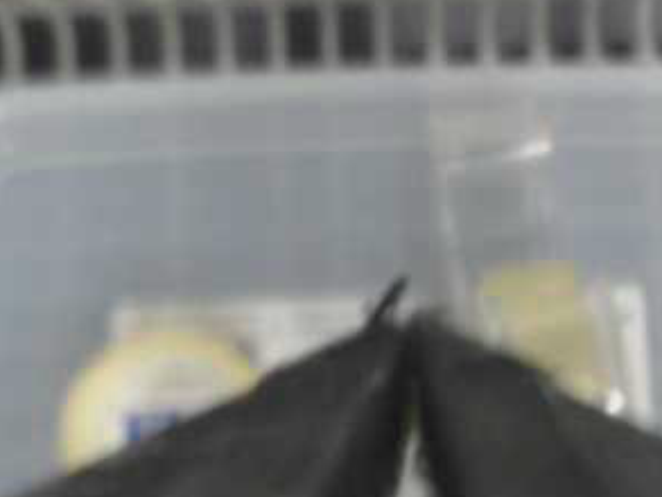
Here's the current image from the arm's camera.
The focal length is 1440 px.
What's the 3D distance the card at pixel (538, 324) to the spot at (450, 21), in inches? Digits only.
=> 6.2
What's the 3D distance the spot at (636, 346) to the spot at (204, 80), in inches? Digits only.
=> 4.4
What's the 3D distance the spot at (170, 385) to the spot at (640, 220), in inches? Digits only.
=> 4.2
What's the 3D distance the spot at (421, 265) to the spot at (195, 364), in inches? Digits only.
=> 2.1
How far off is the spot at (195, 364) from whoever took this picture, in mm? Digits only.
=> 299
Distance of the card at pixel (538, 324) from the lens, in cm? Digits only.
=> 27.6
